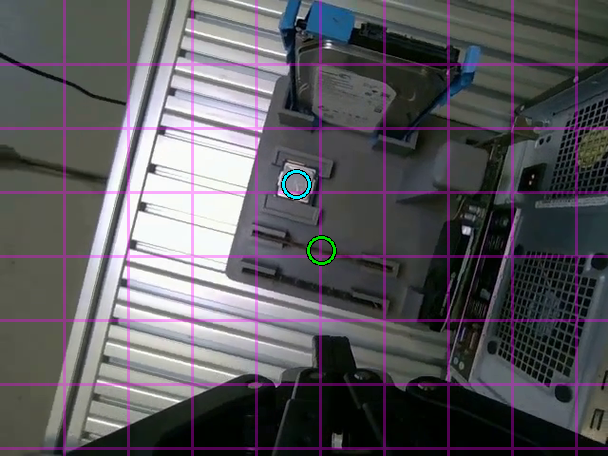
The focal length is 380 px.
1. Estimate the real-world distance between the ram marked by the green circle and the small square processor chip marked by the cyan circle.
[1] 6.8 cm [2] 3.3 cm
1
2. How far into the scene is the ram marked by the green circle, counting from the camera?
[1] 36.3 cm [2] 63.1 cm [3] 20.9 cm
1
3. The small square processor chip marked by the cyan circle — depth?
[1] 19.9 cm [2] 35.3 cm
2
